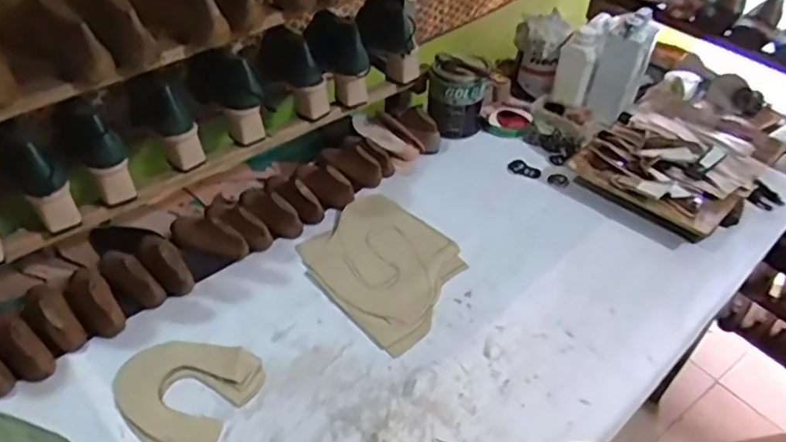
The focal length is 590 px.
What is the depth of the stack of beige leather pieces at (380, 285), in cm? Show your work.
Edge pixels: (312, 237), (418, 342)
Actual span ≈ 23.4 cm
Apparent span = √((418 − 312)² + (342 − 237)²) = 149 px
Depth = focal length × actual span ÷ apparent span = 590 × 23.4 ÷ 149 = 92.7 cm
